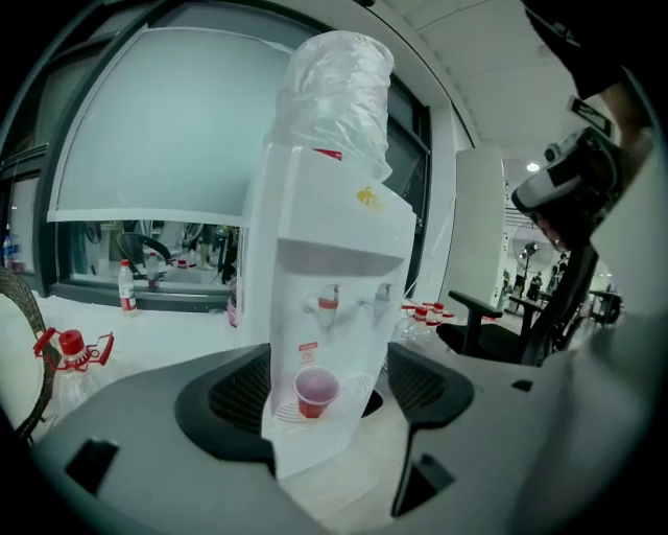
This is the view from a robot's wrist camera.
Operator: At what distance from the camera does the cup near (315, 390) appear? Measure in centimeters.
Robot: Somewhere near 23.8 centimeters.
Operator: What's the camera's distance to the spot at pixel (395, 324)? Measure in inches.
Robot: Looks like 13.0 inches.
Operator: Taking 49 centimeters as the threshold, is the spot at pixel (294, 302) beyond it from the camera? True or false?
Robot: false
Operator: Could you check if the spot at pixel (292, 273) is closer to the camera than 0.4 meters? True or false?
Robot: true
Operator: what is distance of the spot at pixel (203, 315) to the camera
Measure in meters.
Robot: Close to 0.555 meters.
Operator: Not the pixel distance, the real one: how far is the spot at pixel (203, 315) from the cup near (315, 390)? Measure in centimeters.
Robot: Close to 62.5 centimeters.
